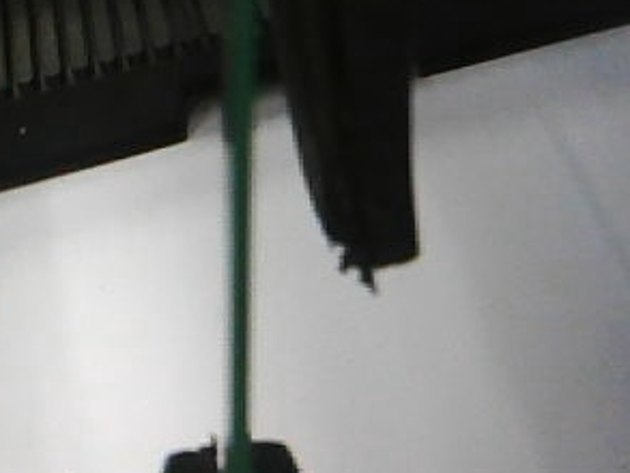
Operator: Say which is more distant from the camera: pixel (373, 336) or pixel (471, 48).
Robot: pixel (471, 48)
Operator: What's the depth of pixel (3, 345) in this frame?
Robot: 325 millimetres
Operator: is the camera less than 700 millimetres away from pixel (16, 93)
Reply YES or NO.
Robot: YES
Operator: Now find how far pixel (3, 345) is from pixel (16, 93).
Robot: 83 millimetres
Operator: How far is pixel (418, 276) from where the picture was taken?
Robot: 328 millimetres
